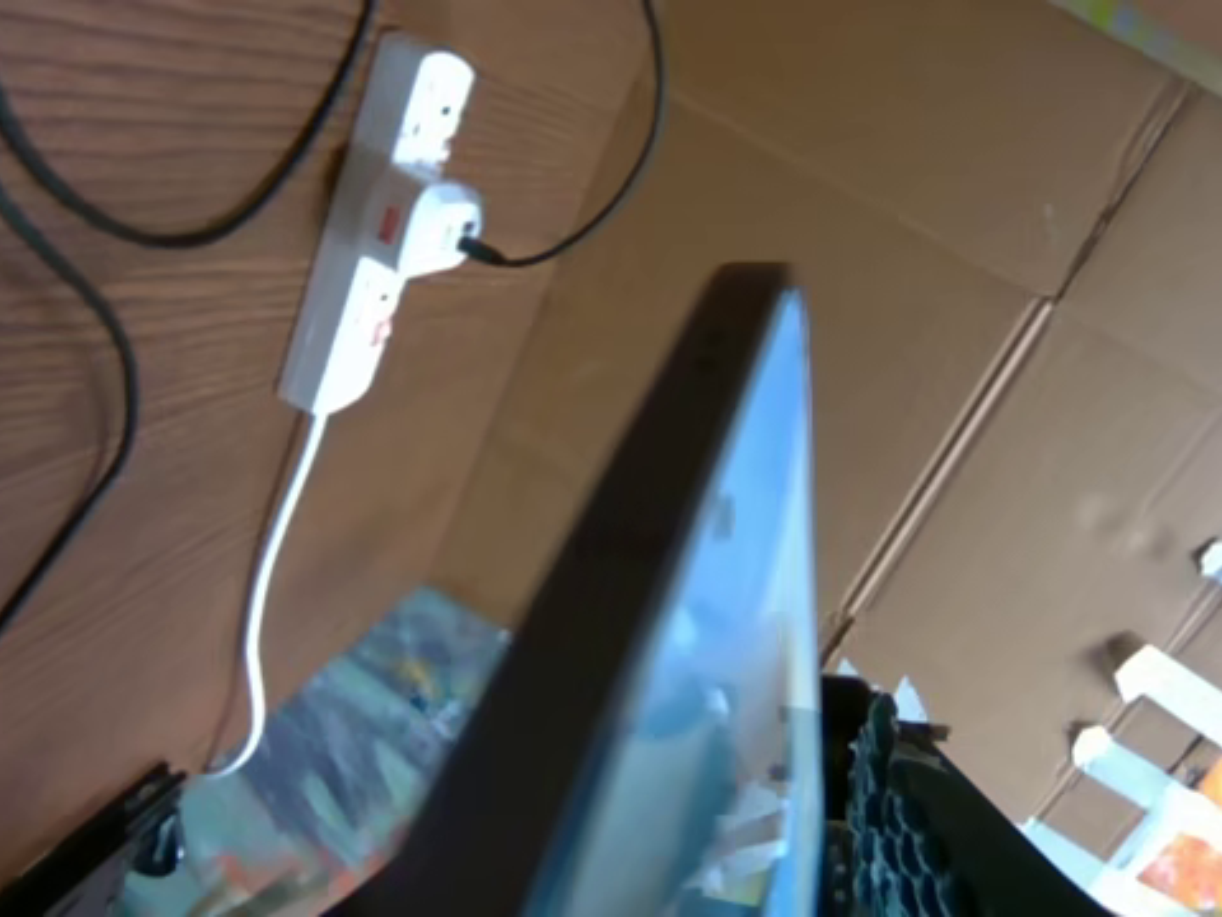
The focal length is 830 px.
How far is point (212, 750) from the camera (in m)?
0.61
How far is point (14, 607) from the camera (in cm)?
34.8
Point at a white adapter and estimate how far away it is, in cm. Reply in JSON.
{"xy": [406, 212], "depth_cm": 39.8}
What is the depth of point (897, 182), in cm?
76.9
